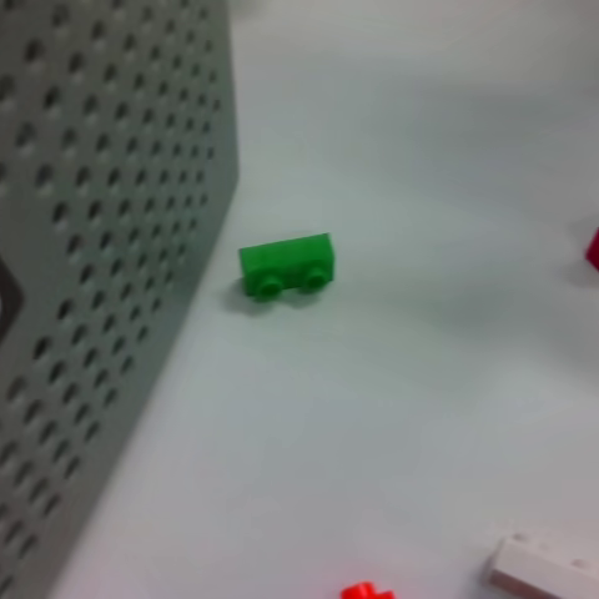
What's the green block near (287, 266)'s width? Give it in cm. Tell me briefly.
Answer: Just about 1.8 centimetres.
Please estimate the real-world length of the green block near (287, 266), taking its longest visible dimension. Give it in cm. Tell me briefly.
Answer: It's about 3.1 centimetres long.
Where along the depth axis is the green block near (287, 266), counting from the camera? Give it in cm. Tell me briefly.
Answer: The green block near (287, 266) sits about 25.2 centimetres away.
